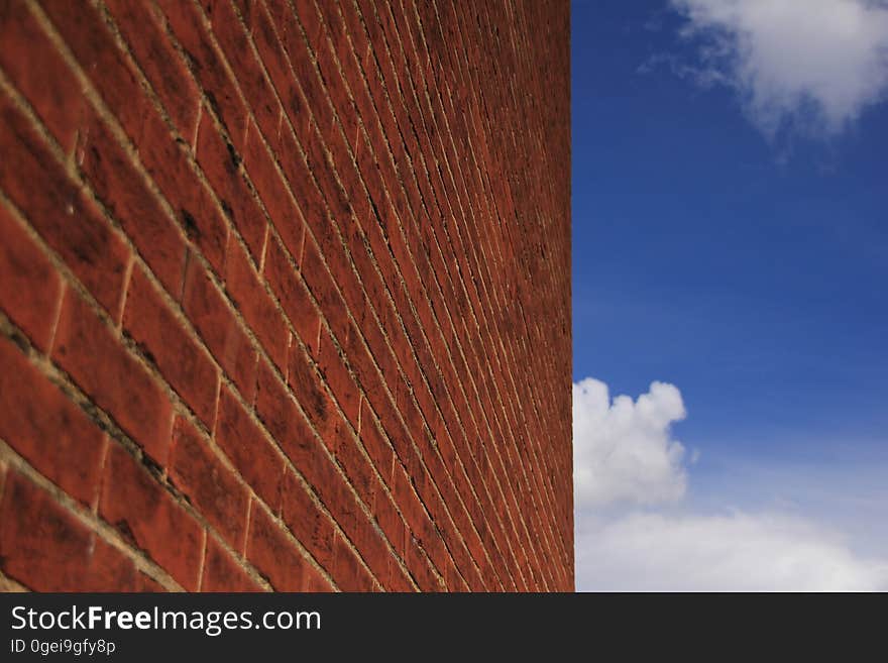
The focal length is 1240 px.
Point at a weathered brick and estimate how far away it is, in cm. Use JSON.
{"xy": [111, 376], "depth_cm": 106.6}
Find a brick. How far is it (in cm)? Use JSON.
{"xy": [131, 203], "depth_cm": 111.3}
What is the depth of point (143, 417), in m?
1.11
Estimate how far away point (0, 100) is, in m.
0.96
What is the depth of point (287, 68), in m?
1.46
